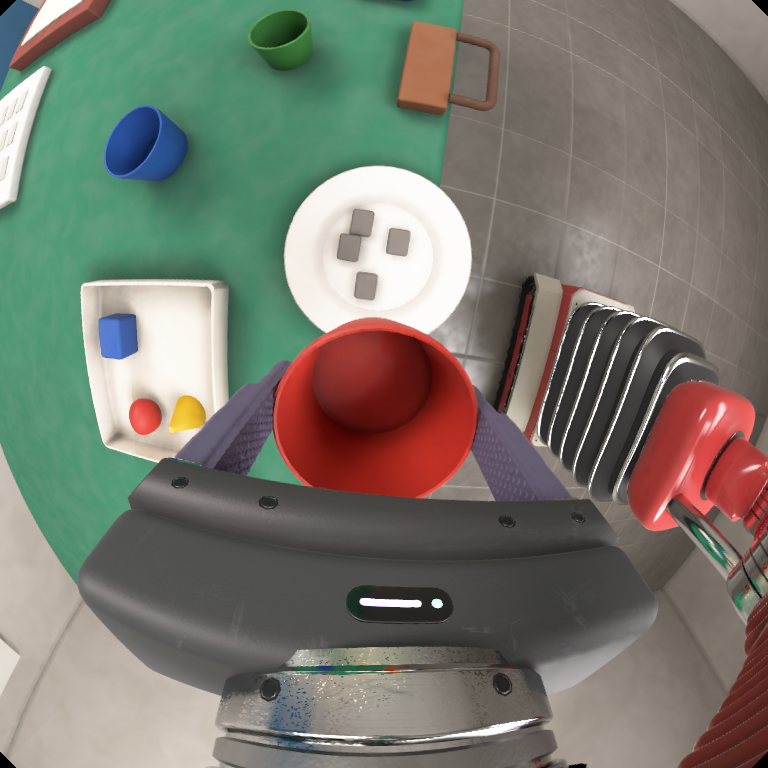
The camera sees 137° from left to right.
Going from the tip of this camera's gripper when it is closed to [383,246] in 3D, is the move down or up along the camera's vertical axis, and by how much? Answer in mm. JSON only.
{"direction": "up", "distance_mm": 144}

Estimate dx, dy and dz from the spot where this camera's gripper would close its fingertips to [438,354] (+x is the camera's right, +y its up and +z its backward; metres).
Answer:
(0.037, 0.021, 0.021)

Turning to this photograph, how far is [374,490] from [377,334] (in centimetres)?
10.5

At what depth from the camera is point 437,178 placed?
0.29m

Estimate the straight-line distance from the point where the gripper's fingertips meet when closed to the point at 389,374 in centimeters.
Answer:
2.8

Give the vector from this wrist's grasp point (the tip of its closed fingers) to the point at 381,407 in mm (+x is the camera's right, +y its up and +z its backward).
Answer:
(3, -14, -34)

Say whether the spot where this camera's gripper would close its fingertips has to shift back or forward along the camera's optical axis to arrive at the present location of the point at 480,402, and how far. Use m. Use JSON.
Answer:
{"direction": "back", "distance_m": 0.029}

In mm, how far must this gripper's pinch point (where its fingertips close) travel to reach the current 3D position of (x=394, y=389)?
32

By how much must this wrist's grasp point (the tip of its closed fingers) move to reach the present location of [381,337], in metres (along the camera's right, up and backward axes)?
(0.003, 0.036, -0.014)

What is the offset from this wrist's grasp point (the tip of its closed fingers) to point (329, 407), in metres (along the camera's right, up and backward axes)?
(-0.036, -0.014, -0.031)

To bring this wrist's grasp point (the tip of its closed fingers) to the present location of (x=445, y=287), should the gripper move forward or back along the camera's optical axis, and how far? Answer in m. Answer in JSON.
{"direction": "forward", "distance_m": 0.104}

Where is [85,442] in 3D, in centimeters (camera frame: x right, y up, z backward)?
(-53.3, -10.4, -38.9)

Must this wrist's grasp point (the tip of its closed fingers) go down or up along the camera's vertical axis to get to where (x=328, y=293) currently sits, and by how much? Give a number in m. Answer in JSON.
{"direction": "up", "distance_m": 0.096}

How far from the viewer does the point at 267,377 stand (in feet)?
0.55

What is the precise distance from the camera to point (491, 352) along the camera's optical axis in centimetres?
116.7

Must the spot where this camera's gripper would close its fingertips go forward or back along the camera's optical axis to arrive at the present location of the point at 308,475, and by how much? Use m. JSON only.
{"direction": "back", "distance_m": 0.028}

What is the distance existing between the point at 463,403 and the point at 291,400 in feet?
0.33

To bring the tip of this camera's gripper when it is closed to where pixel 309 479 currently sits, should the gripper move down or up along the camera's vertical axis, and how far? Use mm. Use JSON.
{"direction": "down", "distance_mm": 52}

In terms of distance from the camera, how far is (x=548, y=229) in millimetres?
998

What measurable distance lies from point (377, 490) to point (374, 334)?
4.15 inches
